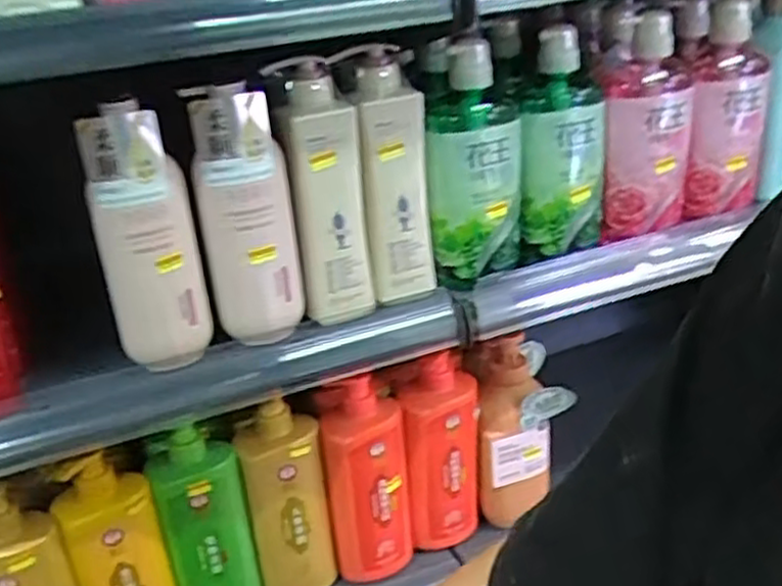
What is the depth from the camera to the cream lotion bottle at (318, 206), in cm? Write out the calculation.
Opposite edges: (301, 56), (353, 319)
Real size across the line of sight ≈ 23.1 cm
Size in pixels = √((353 - 301)² + (319 - 56)²) = 268 px
Focal length ≈ 770 px
Distance = focal length · real size / size in pixels = 770 · 23.1 / 268 = 66.4 cm
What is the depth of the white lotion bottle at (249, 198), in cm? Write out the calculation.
Opposite edges: (225, 83), (269, 343)
Real size across the line of sight ≈ 21.4 cm
Size in pixels = √((269 - 225)² + (343 - 83)²) = 264 px
Distance = focal length · real size / size in pixels = 770 · 21.4 / 264 = 62.4 cm
